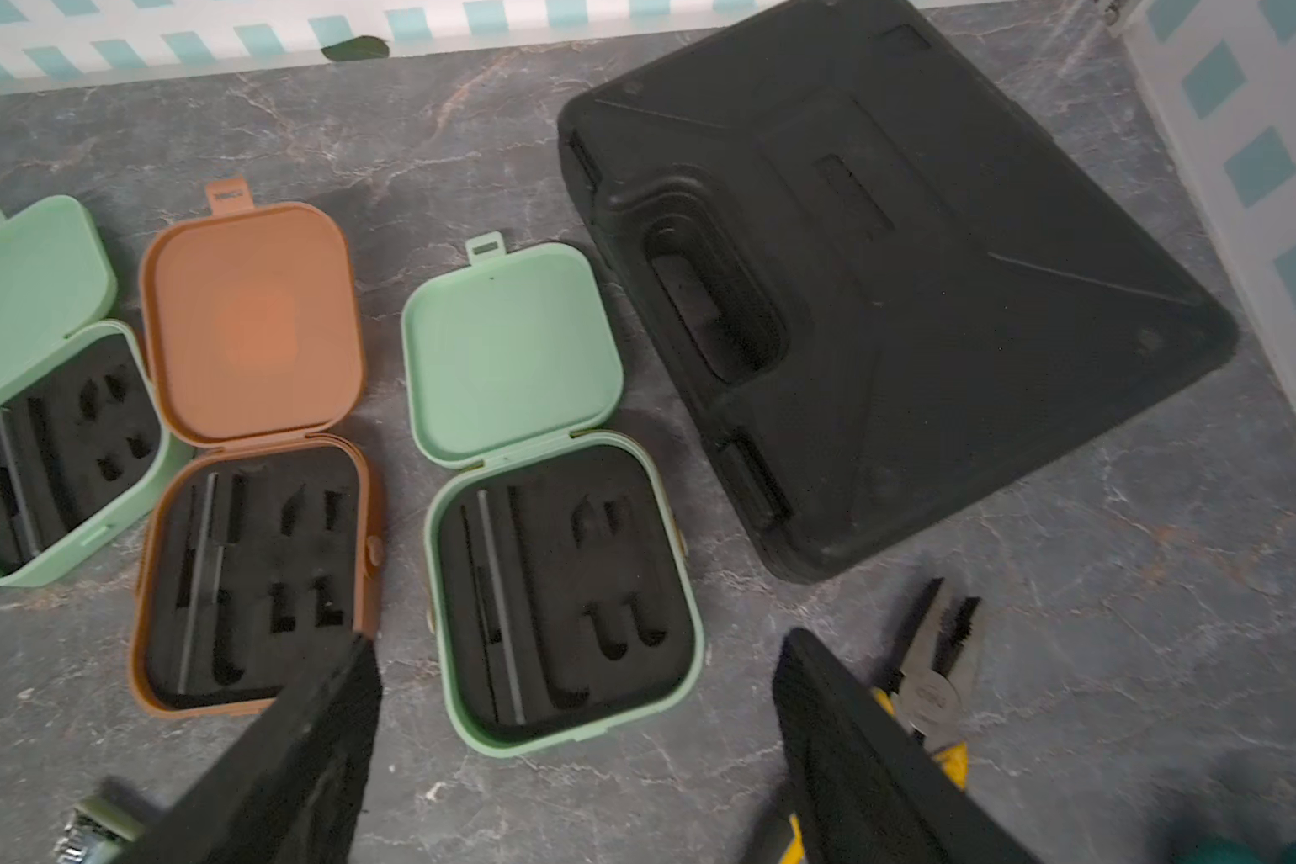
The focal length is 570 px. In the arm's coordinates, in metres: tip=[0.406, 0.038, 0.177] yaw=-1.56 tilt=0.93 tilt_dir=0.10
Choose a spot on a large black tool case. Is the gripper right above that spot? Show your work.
Large black tool case: at (906, 305)
Spot straight below the gripper: (620, 670)
Gap right in the picture: about 0.117 m
Gap up in the picture: about 0.121 m
Picture right, in the arm's axes = (cos(yaw), sin(yaw)) = (cos(-1.56), sin(-1.56)) = (0.011, -1.000)
Picture up, in the arm's axes = (-sin(yaw), cos(yaw)) = (1.000, 0.011)
Move = gap right * picture right + gap up * picture up = 0.117 * (0.011, -1.000) + 0.121 * (1.000, 0.011) = (0.122, -0.116) m
Goal = tip + move = (0.406, 0.038) + (0.122, -0.116) = (0.528, -0.078) m
Length of the move = sqrt(0.122^2 + (-0.116)^2) = 0.168 m
Lined up (within 0.02 m)? 0.168 >= 0.02, so no
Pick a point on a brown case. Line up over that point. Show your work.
Brown case: at (250, 310)
Spot straight below the gripper: (620, 670)
Gap right in the picture: about -0.183 m
Gap up in the picture: about 0.150 m
Picture right, in the arm's axes = (cos(yaw), sin(yaw)) = (cos(-1.56), sin(-1.56)) = (0.011, -1.000)
Picture up, in the arm's axes = (-sin(yaw), cos(yaw)) = (1.000, 0.011)
Move = gap right * picture right + gap up * picture up = -0.183 * (0.011, -1.000) + 0.150 * (1.000, 0.011) = (0.148, 0.185) m
Goal = tip + move = (0.406, 0.038) + (0.148, 0.185) = (0.554, 0.223) m
Length of the move = sqrt(0.148^2 + 0.185^2) = 0.237 m
Lined up before moving (within 0.02 m)? 0.237 >= 0.02, so no
